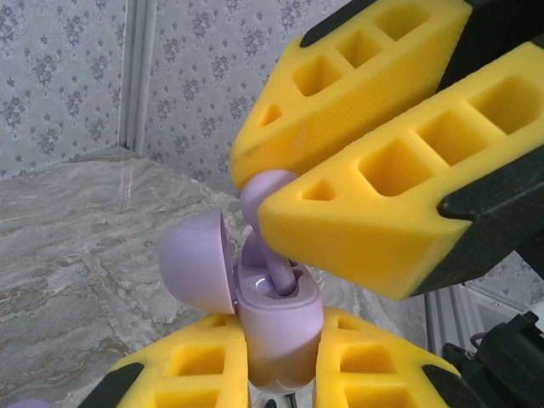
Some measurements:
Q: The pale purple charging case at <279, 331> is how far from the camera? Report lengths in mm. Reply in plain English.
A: The pale purple charging case at <279, 331> sits 71 millimetres from the camera.
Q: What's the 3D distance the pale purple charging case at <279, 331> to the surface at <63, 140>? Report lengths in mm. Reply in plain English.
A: Straight-line distance, the pale purple charging case at <279, 331> to the surface at <63, 140>: 723 millimetres.
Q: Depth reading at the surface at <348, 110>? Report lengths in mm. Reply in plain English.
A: The estimated depth of the surface at <348, 110> from the camera is 77 millimetres.
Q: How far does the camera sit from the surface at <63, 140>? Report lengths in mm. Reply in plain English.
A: From the lens, the surface at <63, 140> is about 643 millimetres away.
